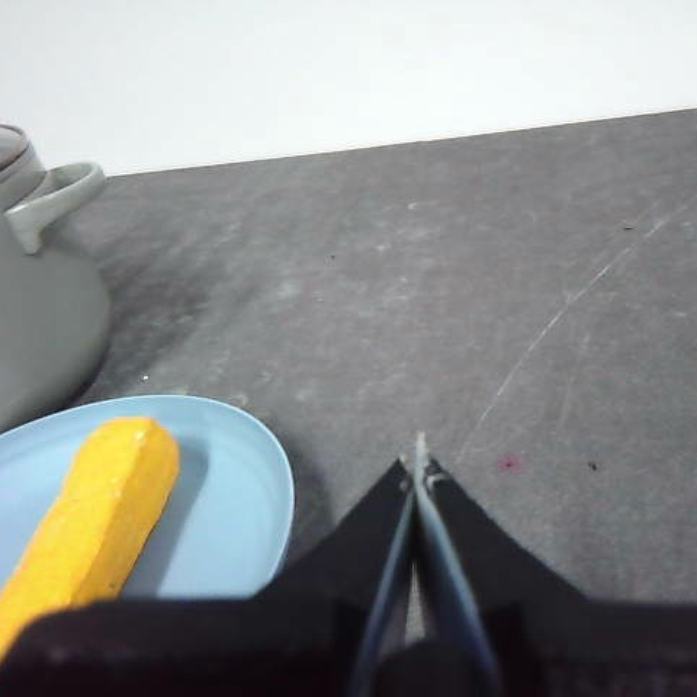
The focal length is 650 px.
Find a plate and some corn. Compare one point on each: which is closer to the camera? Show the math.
Plate: pixel (238, 495), depth ≈ 29.9 cm
Corn: pixel (87, 530), depth ≈ 24.8 cm
Comparison: 24.8 < 29.9
Closer to the camera: corn
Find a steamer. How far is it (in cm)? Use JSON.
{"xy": [6, 321], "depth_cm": 32.6}
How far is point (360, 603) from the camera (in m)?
0.076
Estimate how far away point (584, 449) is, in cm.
30.2
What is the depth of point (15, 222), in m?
0.329
